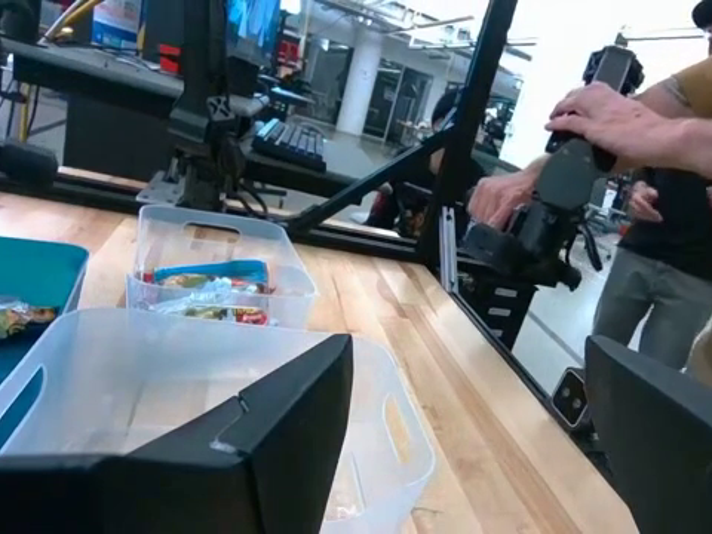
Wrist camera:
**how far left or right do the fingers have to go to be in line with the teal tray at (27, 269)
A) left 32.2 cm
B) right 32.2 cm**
A

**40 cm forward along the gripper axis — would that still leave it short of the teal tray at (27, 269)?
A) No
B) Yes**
A

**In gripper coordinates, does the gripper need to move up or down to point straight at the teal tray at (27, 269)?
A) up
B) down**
B

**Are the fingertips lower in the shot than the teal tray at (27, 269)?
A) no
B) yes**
B

